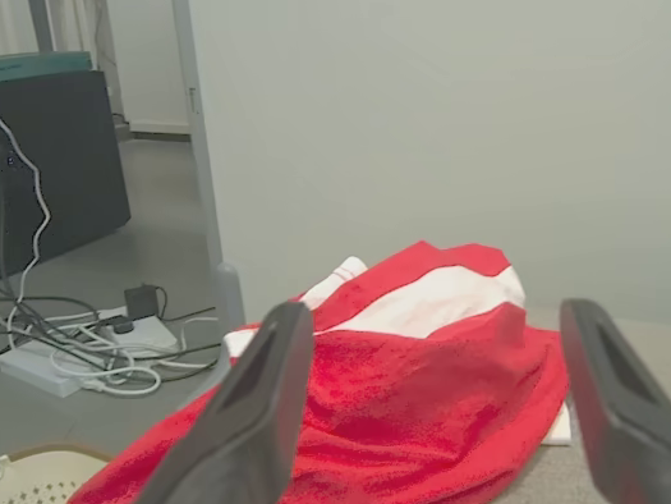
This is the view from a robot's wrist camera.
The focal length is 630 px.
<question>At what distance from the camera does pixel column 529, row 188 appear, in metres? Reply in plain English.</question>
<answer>Pixel column 529, row 188 lies at roughly 0.755 meters from the camera.</answer>
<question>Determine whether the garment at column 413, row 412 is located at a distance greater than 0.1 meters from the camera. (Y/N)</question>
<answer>Y</answer>
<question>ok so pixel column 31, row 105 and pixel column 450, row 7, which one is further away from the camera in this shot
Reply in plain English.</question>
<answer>Of pixel column 31, row 105 and pixel column 450, row 7, the one farther from the camera is pixel column 31, row 105.</answer>
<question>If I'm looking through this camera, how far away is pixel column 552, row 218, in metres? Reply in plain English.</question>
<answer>Pixel column 552, row 218 appears at a camera distance of 0.754 meters.</answer>
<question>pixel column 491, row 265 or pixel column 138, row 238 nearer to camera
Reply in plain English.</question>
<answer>Between pixel column 491, row 265 and pixel column 138, row 238, the one closer to the camera is pixel column 491, row 265.</answer>
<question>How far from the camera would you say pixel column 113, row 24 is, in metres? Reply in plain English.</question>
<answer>Pixel column 113, row 24 is at a depth of 3.560 meters.</answer>
